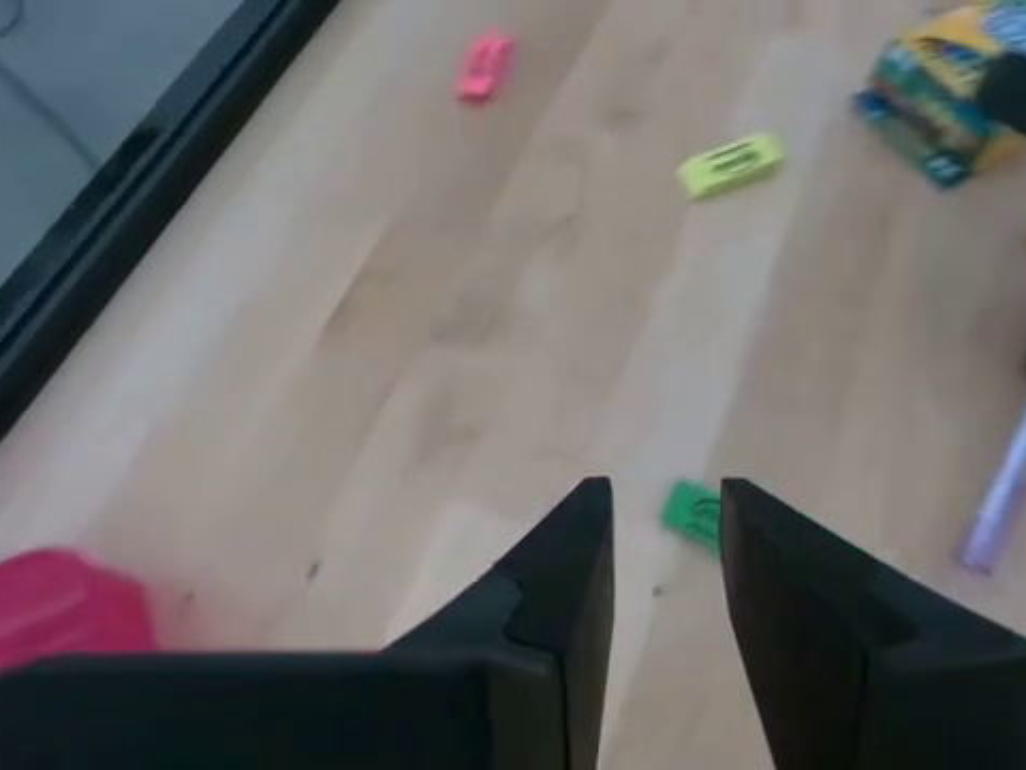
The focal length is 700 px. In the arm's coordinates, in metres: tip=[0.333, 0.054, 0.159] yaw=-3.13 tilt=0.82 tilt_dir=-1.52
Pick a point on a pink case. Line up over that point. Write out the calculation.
Pink case: pixel (48, 606)
Spot straight below the gripper: (654, 643)
Offset right in the picture ~ -0.232 m
Offset up in the picture ~ 0.013 m
Picture right, in the arm's axes = (cos(yaw), sin(yaw)) = (cos(-3.13), sin(-3.13)) = (-1.000, -0.012)
Picture up, in the arm's axes = (-sin(yaw), cos(yaw)) = (0.012, -1.000)
Move = offset right * picture right + offset up * picture up = -0.232 * (-1.000, -0.012) + 0.013 * (0.012, -1.000) = (0.232, -0.010) m
New position = tip + move = (0.333, 0.054) + (0.232, -0.010) = (0.565, 0.044) m
Length of the move = sqrt(0.232**2 + (-0.010)**2) = 0.232 m
Lined up already (within 0.02 m)? 0.232 >= 0.02, so no
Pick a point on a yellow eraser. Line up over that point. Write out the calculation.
Yellow eraser: pixel (744, 161)
Spot straight below the gripper: (654, 643)
Offset right in the picture ~ 0.052 m
Offset up in the picture ~ 0.222 m
Picture right, in the arm's axes = (cos(yaw), sin(yaw)) = (cos(-3.13), sin(-3.13)) = (-1.000, -0.012)
Picture up, in the arm's axes = (-sin(yaw), cos(yaw)) = (0.012, -1.000)
Move = offset right * picture right + offset up * picture up = 0.052 * (-1.000, -0.012) + 0.222 * (0.012, -1.000) = (-0.049, -0.223) m
New position = tip + move = (0.333, 0.054) + (-0.049, -0.223) = (0.284, -0.169) m
Length of the move = sqrt((-0.049)**2 + (-0.223)**2) = 0.228 m
Lined up already (within 0.02 m)? 0.228 >= 0.02, so no
